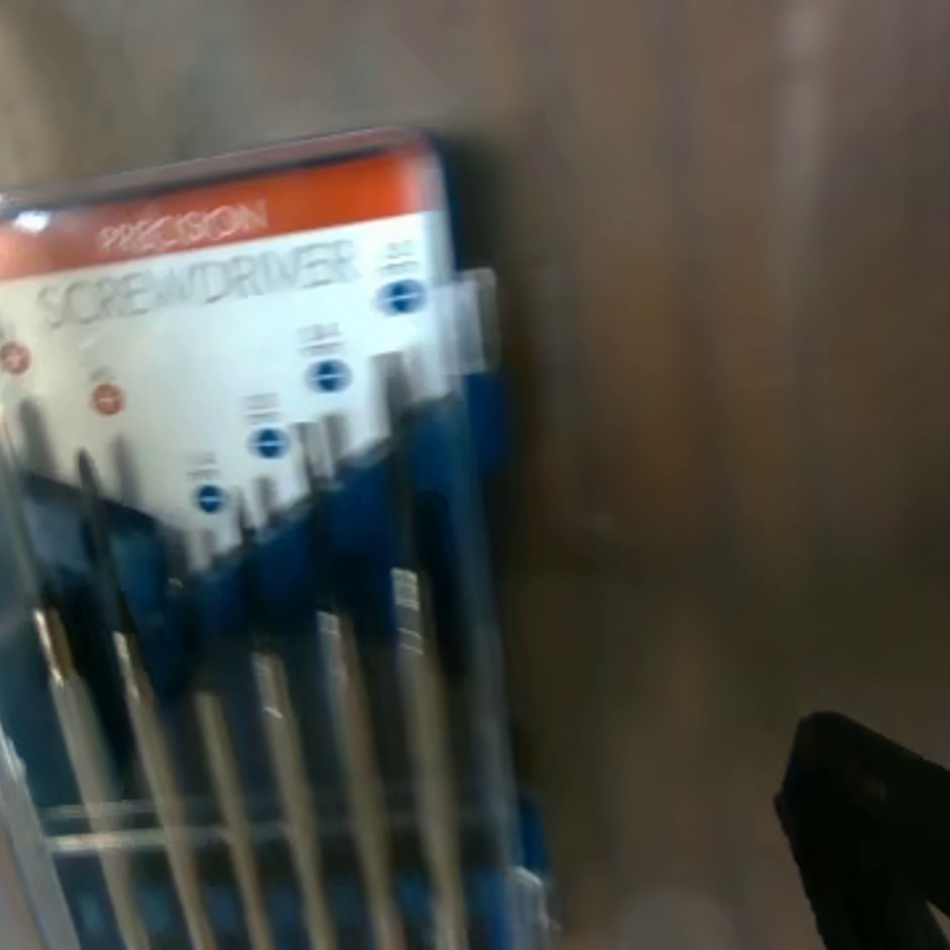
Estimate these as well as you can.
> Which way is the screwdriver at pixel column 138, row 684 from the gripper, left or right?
It's left for the screwdriver at pixel column 138, row 684.
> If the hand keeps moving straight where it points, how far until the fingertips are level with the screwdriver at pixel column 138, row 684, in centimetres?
About 2.5 centimetres, forward only.
